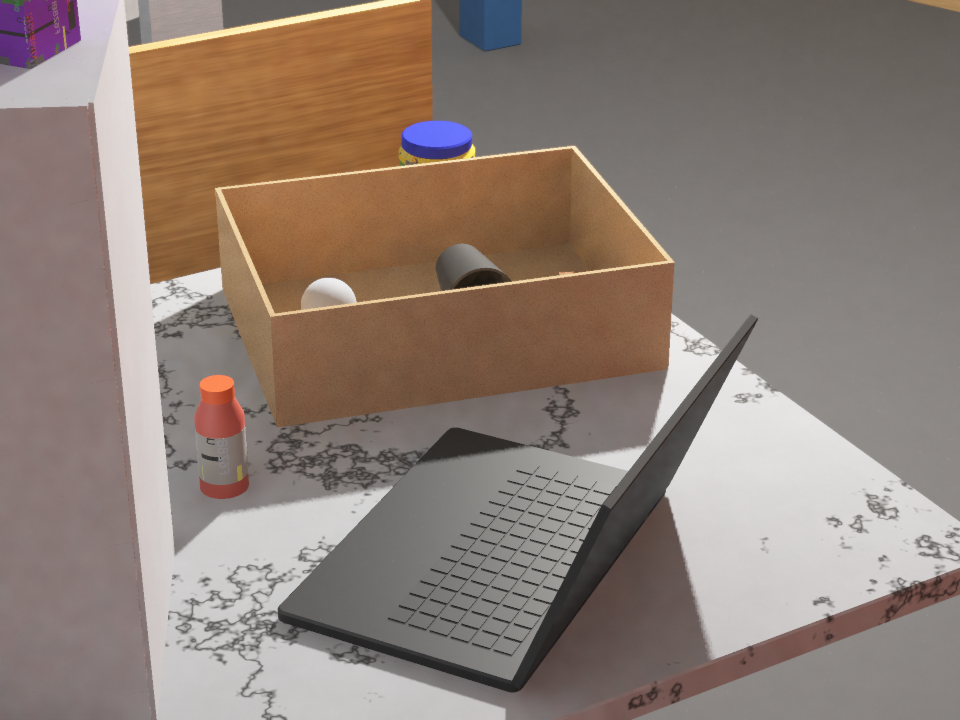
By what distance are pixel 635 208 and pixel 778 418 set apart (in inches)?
81.04

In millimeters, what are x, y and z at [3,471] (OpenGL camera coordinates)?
(-332, -78, -1367)

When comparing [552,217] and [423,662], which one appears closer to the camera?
[423,662]

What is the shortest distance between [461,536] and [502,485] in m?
0.090

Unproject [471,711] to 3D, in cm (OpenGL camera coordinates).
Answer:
(-0.7, -27.0, -150.8)

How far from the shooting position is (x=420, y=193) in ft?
6.995

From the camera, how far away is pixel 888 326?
3484 mm

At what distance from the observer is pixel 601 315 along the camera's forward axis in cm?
191.9

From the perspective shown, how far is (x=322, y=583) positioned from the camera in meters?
1.633

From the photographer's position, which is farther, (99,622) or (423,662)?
(423,662)

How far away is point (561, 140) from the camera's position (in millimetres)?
4217

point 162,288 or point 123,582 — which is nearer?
point 123,582

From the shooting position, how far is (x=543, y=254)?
2.192 meters

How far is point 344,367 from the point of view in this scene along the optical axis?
6.113ft

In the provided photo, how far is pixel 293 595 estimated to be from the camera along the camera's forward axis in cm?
161.8

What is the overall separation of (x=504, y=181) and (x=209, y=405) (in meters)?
0.555

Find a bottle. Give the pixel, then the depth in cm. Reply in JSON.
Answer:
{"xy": [221, 440], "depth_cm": 173.6}

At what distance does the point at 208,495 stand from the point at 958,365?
1920mm
